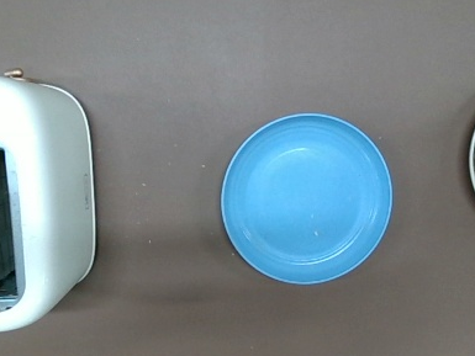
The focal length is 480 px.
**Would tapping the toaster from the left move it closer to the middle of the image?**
yes

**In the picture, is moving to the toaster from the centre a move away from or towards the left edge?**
towards

